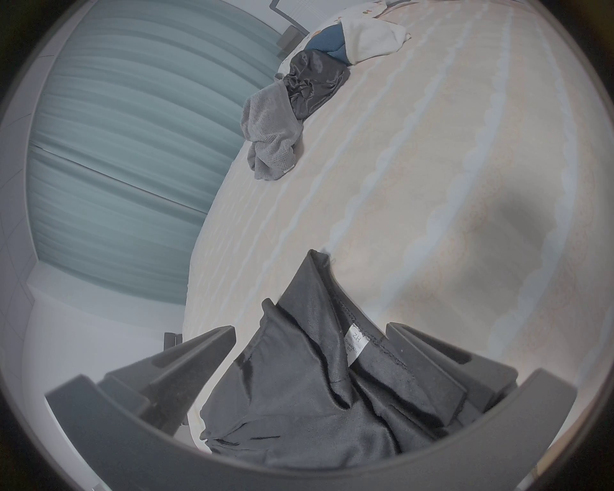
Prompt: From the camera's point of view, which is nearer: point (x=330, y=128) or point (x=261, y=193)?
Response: Pretty sure it's point (x=330, y=128).

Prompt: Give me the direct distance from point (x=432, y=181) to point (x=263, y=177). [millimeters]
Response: It comes to 297 millimetres.

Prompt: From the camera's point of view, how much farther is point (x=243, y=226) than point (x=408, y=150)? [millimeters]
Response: The gap is 253 millimetres.

